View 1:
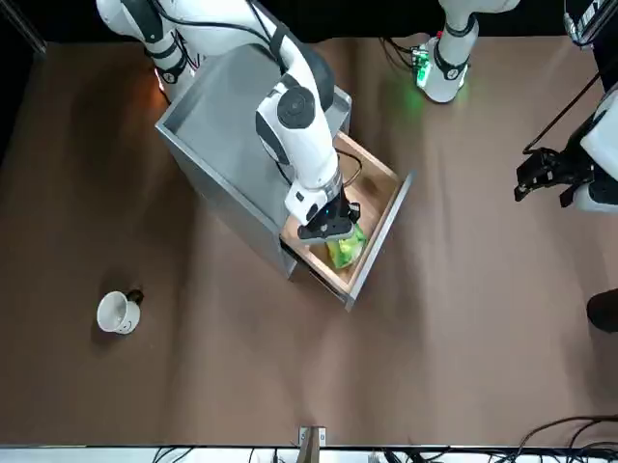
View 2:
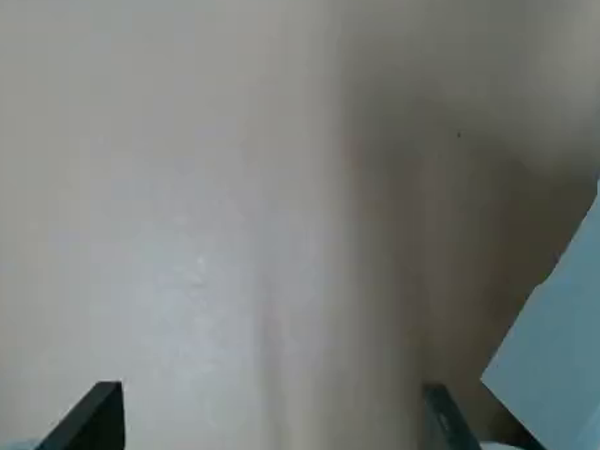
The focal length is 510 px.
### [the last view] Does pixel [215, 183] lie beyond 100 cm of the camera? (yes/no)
No.

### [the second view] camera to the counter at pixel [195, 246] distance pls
Approx. 61.8 cm.

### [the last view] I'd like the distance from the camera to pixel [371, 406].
Approx. 64.4 cm.

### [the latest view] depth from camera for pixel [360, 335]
Approx. 63.5 cm.

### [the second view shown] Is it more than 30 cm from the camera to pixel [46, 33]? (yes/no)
Yes.

